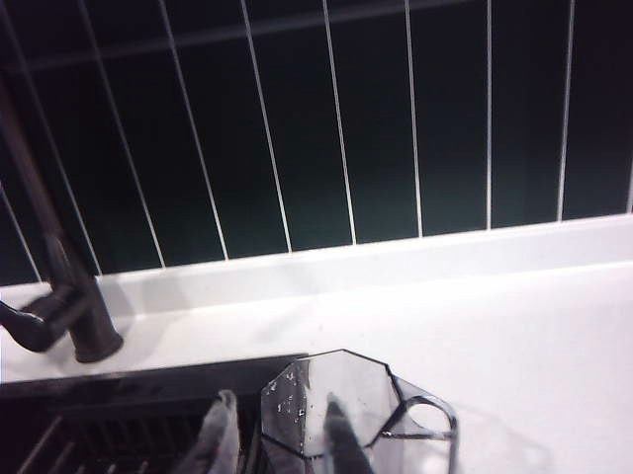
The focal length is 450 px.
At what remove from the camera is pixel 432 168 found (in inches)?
19.38

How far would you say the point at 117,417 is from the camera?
0.41m

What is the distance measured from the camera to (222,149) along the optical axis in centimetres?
48.8

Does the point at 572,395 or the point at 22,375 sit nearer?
the point at 572,395

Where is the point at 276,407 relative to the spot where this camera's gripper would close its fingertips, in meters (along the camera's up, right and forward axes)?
(-0.057, -0.016, 0.150)

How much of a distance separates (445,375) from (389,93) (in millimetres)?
280

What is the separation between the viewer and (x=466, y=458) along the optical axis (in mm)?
315

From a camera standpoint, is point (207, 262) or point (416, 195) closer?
point (416, 195)

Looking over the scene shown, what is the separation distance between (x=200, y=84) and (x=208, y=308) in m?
0.26

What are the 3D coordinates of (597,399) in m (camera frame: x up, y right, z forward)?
(-0.126, 0.211, 0.346)

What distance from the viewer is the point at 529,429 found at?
12.99 inches

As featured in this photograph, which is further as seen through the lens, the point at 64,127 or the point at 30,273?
the point at 30,273

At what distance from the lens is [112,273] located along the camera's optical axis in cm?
54.8

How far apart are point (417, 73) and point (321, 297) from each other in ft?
0.89

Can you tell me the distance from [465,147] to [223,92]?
26.2 cm

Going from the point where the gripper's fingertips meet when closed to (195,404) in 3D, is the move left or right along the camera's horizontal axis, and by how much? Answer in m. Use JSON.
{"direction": "left", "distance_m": 0.105}

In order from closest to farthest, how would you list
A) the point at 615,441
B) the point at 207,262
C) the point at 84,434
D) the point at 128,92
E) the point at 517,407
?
the point at 615,441, the point at 517,407, the point at 84,434, the point at 128,92, the point at 207,262

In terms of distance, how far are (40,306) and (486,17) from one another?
1.637ft

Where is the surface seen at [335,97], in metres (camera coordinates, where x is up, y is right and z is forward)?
(0.143, 0.014, 0.465)

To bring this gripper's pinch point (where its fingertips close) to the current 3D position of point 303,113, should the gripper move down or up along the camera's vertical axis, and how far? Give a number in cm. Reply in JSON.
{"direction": "up", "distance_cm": 16.6}

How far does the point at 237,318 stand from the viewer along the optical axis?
523mm

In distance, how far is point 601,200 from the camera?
502 millimetres

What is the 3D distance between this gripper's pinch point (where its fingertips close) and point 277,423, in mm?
152

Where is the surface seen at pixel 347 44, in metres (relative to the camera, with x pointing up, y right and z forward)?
(0.188, 0.025, 0.445)

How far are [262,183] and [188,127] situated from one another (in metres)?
0.10

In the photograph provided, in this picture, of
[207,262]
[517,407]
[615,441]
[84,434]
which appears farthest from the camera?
[207,262]

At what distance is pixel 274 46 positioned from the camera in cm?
44.7
